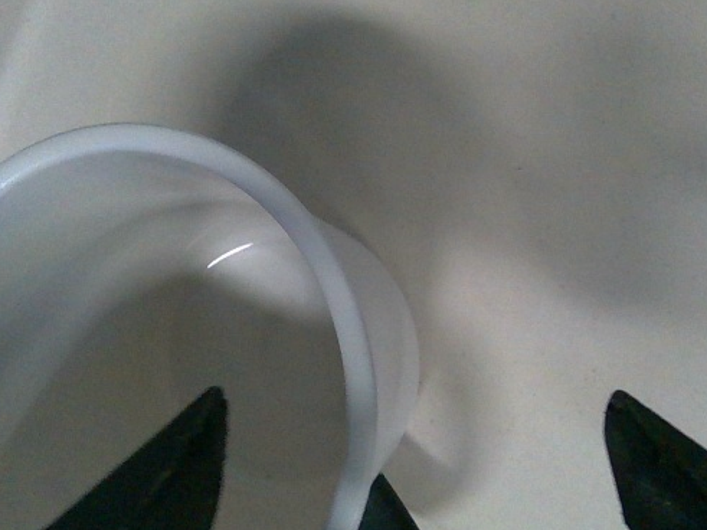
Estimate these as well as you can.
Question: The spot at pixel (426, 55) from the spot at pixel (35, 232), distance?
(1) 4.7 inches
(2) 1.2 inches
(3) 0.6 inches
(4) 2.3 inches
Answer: 1

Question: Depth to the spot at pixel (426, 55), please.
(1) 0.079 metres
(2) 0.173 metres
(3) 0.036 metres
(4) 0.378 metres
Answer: 2

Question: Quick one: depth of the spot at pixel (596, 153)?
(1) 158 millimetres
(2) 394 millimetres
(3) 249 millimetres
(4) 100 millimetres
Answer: 1

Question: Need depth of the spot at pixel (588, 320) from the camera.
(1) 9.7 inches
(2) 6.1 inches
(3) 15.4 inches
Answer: 2

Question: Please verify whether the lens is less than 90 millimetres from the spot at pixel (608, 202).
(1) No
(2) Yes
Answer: 1

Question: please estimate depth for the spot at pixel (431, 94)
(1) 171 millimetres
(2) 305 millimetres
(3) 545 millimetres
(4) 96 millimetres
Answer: 1

